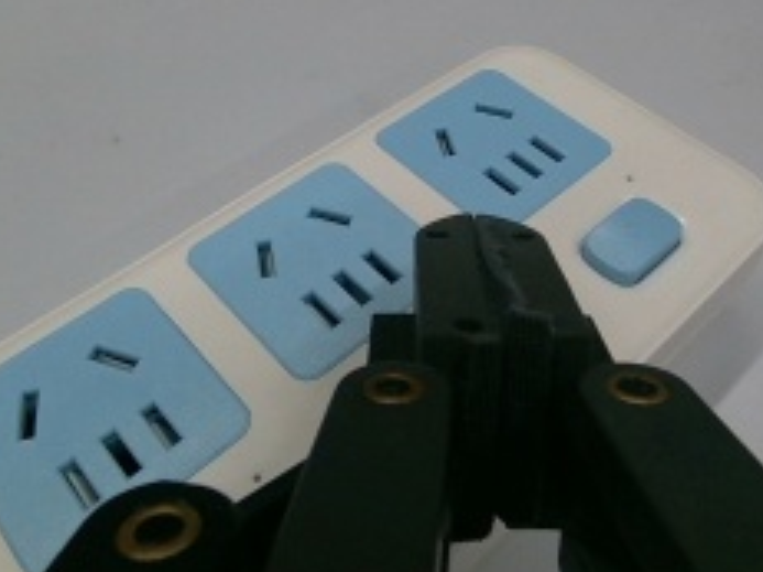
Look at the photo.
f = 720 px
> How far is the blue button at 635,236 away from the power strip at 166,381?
I'd say 8.0cm.
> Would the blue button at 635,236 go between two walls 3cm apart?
Yes.
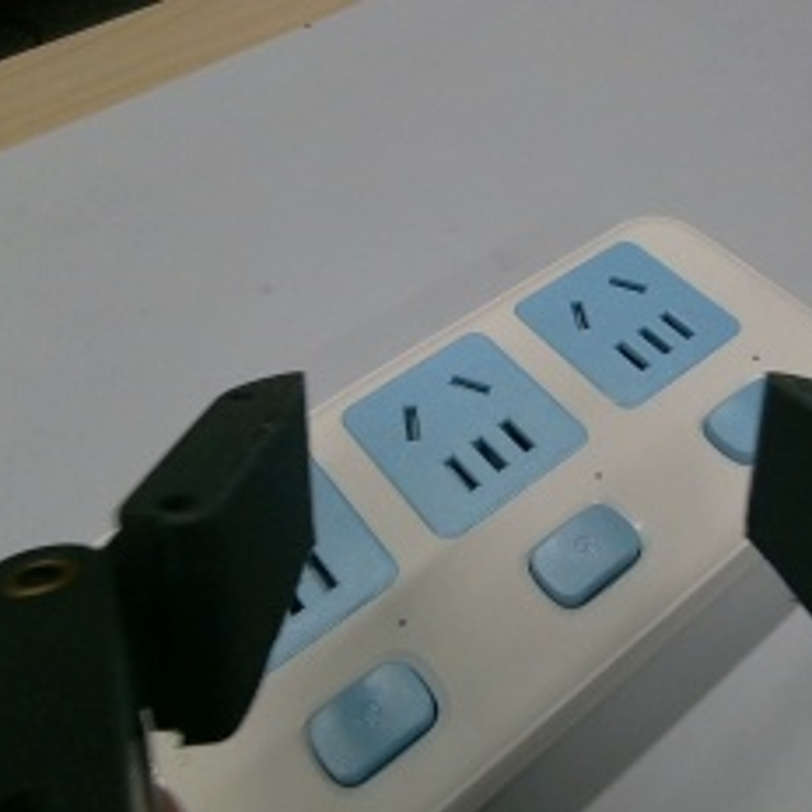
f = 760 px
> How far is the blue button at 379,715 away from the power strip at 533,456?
I'd say 5.1cm.
